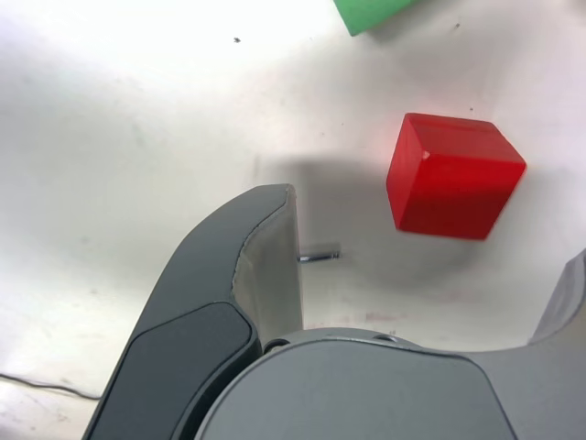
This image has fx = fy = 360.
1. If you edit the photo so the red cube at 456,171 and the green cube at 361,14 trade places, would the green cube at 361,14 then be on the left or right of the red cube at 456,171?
right
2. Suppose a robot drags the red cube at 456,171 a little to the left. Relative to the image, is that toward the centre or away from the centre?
toward the centre
